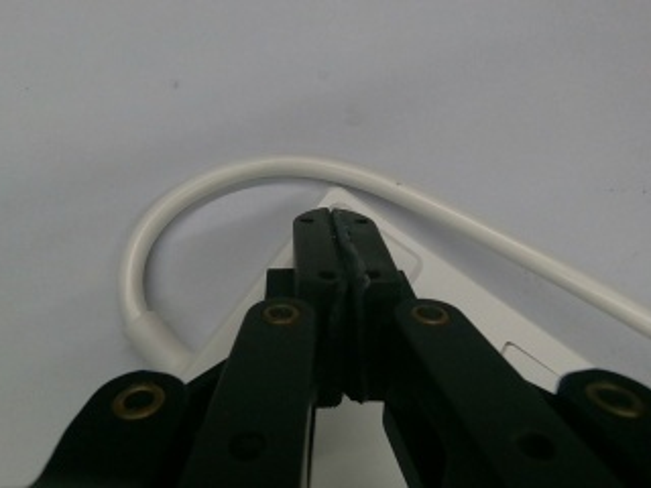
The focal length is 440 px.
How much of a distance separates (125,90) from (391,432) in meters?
0.14

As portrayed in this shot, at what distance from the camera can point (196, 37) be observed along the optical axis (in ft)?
0.53

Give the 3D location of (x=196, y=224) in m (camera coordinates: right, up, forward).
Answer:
(-0.042, 0.006, 0.139)

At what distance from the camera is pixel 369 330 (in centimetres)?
7.9

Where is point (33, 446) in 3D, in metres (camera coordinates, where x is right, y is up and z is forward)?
(-0.080, -0.055, 0.115)

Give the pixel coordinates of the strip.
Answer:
(468, 306)

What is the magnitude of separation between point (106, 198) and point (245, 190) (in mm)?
45

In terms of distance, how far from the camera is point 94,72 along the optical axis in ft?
0.50

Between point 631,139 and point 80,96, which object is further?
point 631,139

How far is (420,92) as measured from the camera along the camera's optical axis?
0.17m

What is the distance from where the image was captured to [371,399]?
0.264ft

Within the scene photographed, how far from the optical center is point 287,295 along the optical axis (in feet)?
0.28

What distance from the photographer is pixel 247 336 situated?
0.07 m

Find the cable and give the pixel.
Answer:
(216,184)

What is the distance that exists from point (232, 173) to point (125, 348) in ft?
0.20

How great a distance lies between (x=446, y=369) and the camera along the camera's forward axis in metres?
0.06

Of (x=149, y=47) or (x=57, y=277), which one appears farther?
(x=149, y=47)

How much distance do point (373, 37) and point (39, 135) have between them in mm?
126

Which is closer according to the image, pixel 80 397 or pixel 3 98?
pixel 80 397
